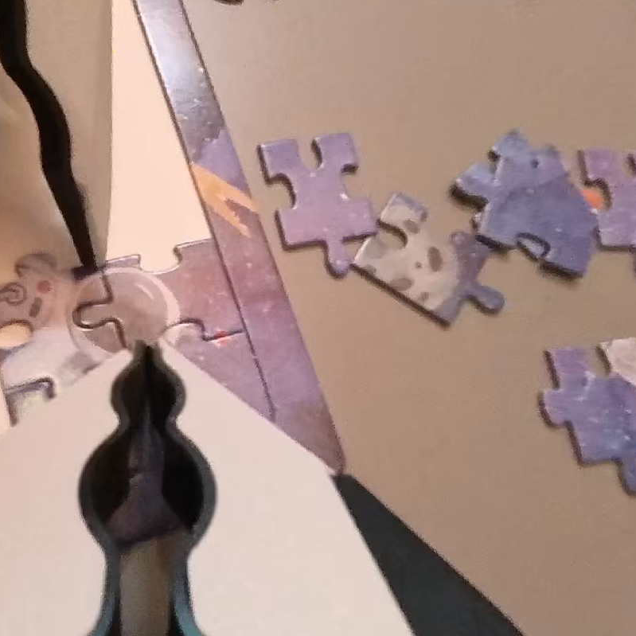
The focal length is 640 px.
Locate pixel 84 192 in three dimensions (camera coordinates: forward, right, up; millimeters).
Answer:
(141, -53, 28)

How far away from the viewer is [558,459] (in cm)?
18.8

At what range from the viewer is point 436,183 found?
0.206m

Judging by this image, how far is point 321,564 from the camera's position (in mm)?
79

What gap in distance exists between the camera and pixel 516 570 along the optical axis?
172 mm

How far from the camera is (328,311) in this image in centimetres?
17.9

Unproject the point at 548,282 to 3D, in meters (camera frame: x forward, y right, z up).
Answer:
(0.207, 0.060, 0.007)

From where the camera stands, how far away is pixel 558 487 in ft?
0.606

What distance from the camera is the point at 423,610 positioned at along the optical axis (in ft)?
0.249

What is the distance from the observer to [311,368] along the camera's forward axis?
6.77 inches

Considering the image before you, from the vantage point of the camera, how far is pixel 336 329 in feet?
0.585
